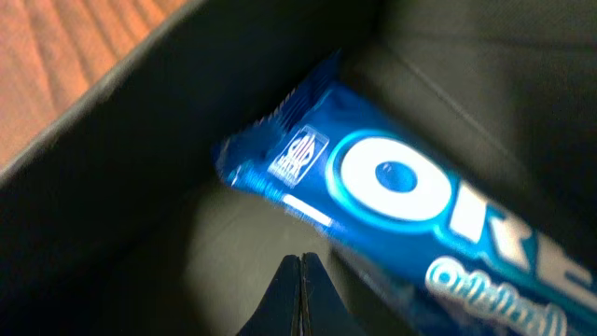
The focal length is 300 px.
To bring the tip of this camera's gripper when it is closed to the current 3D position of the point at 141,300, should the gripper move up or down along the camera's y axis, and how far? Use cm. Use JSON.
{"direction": "down", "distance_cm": 1.8}

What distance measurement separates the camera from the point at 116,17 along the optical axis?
14.8 cm

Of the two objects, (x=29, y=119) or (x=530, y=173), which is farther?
(x=29, y=119)

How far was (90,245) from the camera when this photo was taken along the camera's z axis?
3.49 inches

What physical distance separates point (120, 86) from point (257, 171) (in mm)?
47

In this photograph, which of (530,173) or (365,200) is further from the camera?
(530,173)

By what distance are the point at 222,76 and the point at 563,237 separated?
5.13 inches

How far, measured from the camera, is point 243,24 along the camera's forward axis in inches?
2.48

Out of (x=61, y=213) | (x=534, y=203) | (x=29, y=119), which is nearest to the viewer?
(x=61, y=213)

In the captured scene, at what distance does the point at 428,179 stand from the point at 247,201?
0.067m

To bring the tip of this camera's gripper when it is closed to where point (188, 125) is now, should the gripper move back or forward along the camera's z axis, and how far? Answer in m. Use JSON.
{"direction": "back", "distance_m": 0.018}

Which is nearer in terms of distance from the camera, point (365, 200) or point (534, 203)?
point (365, 200)

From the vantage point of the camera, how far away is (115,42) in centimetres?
14.6

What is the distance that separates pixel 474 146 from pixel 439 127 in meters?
0.015

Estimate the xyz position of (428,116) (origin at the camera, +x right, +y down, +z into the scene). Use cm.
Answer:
(5.4, -2.1, 12.3)

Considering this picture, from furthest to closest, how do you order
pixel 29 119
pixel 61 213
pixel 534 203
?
pixel 29 119 > pixel 534 203 > pixel 61 213

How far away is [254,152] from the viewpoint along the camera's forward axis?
96 millimetres

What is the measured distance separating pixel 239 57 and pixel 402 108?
7.9cm

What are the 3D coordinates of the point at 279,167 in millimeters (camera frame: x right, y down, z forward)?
(-5, 0, 94)

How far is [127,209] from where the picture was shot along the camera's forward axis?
0.288ft

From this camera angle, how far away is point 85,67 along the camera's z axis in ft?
0.479

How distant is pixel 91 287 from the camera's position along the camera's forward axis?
117 millimetres

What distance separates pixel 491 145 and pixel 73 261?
0.148 m

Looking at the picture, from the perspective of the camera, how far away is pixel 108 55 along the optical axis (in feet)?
0.477

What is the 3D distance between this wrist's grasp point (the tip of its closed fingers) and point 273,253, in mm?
24

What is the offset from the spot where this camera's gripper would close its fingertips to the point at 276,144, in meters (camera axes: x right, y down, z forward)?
(-0.006, -0.042, 0.002)

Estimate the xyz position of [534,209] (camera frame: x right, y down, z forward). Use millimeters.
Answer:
(88, 16, 110)
